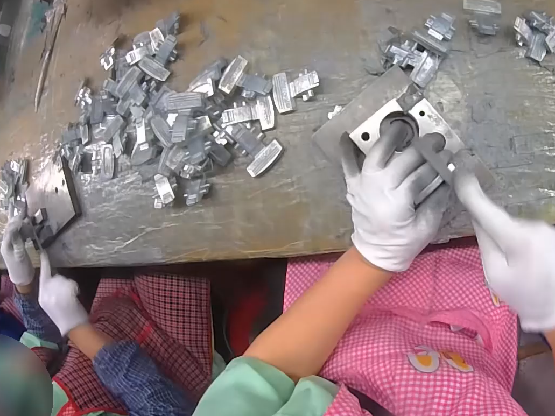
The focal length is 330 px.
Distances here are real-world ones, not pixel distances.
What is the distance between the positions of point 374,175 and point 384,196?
2.2 cm

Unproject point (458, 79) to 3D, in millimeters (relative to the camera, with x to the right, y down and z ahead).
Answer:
(193, -146, 306)

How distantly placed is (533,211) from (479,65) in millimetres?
185

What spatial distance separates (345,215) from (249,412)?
0.760 feet

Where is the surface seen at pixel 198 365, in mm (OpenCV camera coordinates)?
(-179, 311, 610)

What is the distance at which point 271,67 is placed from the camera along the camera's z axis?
0.374 m

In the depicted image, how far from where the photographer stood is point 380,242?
0.285 meters

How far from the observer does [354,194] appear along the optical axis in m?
0.315

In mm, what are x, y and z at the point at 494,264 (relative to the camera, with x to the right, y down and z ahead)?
(173, 48, 224)

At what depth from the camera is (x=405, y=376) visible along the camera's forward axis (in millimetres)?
248

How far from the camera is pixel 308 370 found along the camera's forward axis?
1.099 ft

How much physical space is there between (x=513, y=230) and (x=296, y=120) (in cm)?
25.5

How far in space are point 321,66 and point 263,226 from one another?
0.198 metres

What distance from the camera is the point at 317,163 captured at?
36.3 cm

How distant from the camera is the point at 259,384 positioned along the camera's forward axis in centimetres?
28.2

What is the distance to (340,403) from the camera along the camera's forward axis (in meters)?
0.214

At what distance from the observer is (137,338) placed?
23.59 inches

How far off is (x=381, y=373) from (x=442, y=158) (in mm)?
208

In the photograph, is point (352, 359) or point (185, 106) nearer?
point (352, 359)
